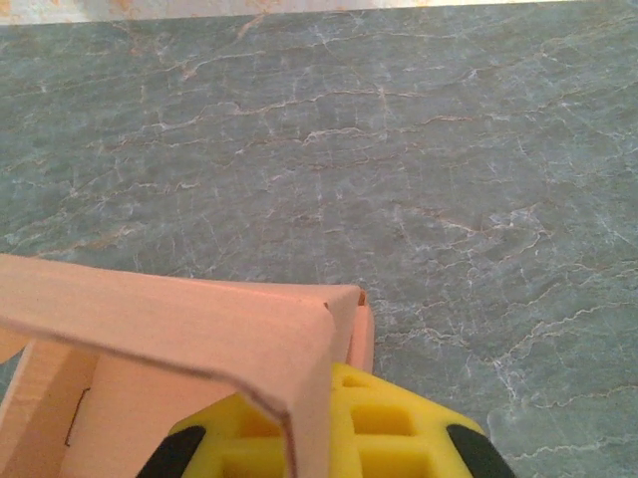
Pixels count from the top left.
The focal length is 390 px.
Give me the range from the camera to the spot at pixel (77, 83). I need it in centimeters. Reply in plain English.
It's 34.5 centimetres away.
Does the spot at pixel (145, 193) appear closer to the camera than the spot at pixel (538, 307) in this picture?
Nope.
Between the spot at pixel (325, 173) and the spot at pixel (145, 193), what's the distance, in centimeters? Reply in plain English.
Estimated: 12.5 centimetres.
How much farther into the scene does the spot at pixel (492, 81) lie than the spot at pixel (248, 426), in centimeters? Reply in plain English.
20.7 centimetres more distance.
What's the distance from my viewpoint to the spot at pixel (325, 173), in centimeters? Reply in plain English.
That's 25.4 centimetres.
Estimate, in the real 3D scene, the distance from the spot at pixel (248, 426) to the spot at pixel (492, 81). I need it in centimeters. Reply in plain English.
About 28.7 centimetres.
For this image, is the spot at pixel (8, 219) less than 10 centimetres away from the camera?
Nope.
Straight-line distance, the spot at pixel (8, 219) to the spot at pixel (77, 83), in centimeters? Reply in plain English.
Estimated: 14.5 centimetres.
